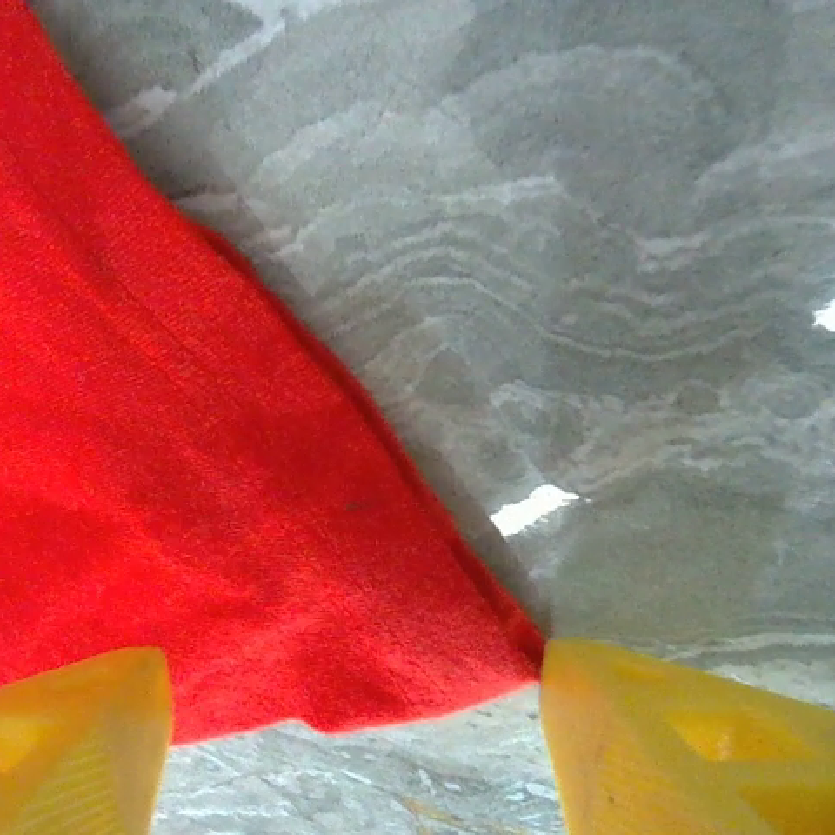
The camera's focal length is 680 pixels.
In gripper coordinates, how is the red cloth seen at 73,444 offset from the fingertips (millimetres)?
left by 44, up by 23 and forward by 25
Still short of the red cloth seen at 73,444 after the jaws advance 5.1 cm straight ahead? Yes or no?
no
